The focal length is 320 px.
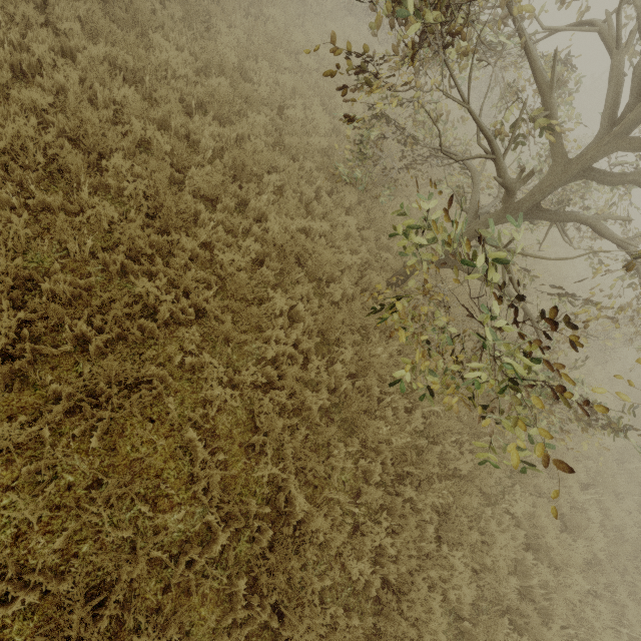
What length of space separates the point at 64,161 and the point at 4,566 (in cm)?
502

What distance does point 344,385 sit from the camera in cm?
534

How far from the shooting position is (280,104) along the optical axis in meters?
8.21

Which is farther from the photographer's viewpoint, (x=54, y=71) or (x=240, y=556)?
(x=54, y=71)

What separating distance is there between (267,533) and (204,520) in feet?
2.64

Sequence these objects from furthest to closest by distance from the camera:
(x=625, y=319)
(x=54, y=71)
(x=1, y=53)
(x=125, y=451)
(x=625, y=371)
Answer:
(x=625, y=371) → (x=625, y=319) → (x=54, y=71) → (x=1, y=53) → (x=125, y=451)

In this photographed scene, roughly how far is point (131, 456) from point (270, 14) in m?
12.3

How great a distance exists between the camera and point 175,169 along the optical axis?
606 cm

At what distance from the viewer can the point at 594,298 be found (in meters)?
12.7

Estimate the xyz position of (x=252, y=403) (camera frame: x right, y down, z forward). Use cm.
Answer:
(-103, 126, 488)

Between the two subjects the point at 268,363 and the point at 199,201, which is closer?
the point at 268,363

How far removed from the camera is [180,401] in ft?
14.5

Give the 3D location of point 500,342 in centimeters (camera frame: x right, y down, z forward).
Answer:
(125, 15, 224)

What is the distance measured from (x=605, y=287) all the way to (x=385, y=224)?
12234 mm

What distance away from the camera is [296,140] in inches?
296

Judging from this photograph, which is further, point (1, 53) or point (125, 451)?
point (1, 53)

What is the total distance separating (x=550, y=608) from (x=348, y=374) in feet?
17.8

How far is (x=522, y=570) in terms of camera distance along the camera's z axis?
19.2ft

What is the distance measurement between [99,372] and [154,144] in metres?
3.92

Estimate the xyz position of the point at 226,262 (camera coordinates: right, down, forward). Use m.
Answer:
(-1.54, -0.95, 5.28)

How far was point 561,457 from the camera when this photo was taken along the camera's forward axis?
25.5 ft

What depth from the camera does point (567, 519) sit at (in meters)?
7.06

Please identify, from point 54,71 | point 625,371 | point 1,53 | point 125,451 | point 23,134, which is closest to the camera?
point 125,451
